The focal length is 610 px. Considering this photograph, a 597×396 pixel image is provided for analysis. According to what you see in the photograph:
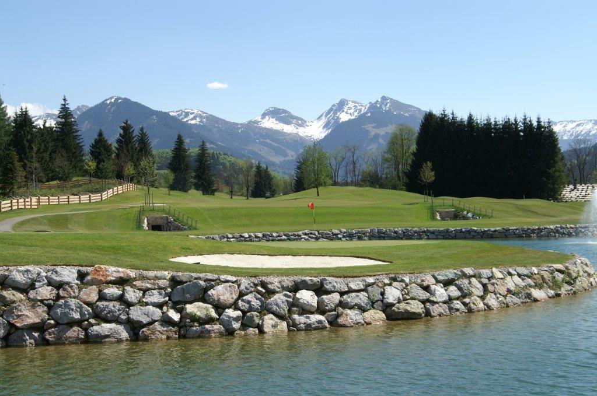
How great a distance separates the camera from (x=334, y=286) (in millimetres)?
16515

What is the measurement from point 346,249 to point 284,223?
3114 centimetres

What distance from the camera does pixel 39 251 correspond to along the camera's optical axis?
1762cm

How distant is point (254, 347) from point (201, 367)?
174 centimetres

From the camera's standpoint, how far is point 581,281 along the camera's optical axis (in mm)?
21722

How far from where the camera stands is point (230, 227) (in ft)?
177

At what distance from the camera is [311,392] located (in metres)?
10.8

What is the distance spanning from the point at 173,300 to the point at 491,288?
9.92 meters

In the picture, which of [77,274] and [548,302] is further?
[548,302]

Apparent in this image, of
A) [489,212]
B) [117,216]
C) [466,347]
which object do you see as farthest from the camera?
[489,212]

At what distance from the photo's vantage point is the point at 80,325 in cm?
1457

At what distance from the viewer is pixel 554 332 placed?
1512 cm

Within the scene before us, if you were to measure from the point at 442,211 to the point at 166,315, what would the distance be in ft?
179

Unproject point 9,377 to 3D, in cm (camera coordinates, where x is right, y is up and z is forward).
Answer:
(-561, -347, 1175)

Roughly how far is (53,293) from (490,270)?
1315 centimetres

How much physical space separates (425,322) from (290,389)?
6687mm

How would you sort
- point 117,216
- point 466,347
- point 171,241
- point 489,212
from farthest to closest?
point 489,212 → point 117,216 → point 171,241 → point 466,347

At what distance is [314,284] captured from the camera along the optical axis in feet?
53.6

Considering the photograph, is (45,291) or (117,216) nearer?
(45,291)

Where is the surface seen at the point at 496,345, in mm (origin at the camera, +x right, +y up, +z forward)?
(4547, -3394, 13938)

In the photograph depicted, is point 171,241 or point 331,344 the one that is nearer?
point 331,344

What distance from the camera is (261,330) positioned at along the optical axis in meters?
15.3

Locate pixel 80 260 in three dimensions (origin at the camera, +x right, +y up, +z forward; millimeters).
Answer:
(-5895, -1692, 16418)
